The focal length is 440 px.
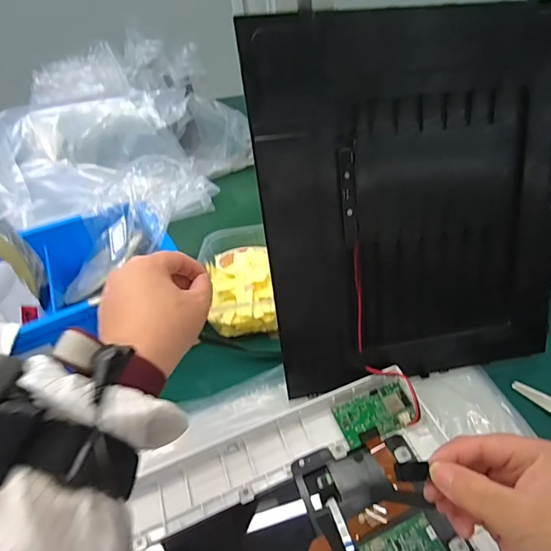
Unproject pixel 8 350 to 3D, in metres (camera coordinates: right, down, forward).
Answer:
(-0.208, 0.059, 0.384)

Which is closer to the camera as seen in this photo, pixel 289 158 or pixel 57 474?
pixel 57 474

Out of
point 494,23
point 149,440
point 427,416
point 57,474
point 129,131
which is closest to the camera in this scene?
point 57,474

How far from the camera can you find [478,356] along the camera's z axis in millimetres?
385

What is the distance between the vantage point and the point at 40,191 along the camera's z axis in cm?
68.7

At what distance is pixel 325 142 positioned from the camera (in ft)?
0.981

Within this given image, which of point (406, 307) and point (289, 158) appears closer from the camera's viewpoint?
point (289, 158)

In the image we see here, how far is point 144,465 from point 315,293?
18.8 cm

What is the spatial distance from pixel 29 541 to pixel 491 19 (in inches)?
15.14

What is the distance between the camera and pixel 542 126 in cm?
31.0

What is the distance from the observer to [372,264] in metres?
0.347

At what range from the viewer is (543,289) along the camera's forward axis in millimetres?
364

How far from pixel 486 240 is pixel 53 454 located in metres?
0.325

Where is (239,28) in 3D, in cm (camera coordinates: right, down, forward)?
(-2.0, -15.5, 27.6)

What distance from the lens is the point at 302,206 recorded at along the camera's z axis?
0.317 m

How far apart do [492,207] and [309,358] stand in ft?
0.637

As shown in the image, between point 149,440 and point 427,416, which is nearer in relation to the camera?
point 149,440

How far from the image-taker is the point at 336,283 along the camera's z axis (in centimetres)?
34.2

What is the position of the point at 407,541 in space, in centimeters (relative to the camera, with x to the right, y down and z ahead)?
(8.8, 17.4, 28.2)

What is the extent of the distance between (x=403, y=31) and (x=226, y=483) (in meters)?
0.351

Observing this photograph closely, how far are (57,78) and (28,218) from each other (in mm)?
373

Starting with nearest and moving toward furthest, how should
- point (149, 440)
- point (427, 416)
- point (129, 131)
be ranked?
point (149, 440) < point (427, 416) < point (129, 131)

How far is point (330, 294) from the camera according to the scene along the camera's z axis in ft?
1.132
